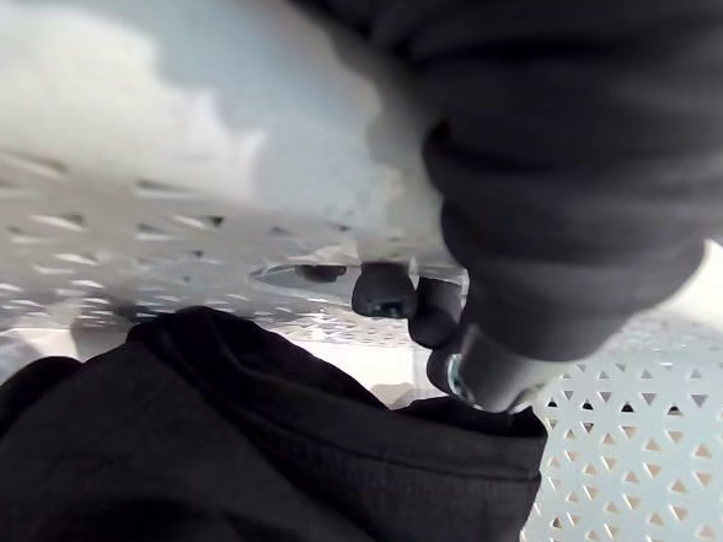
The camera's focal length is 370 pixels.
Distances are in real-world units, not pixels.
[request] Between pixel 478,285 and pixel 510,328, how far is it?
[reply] 0.011 meters
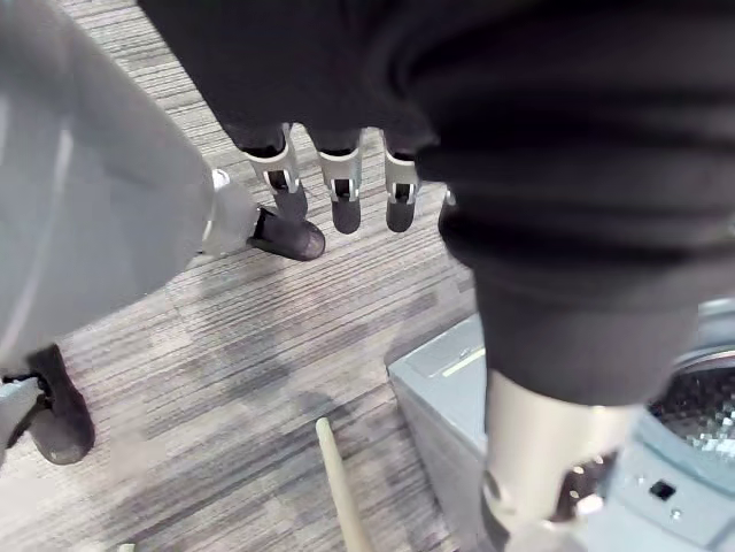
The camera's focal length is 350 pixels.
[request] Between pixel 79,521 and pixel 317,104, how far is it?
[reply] 0.727 meters
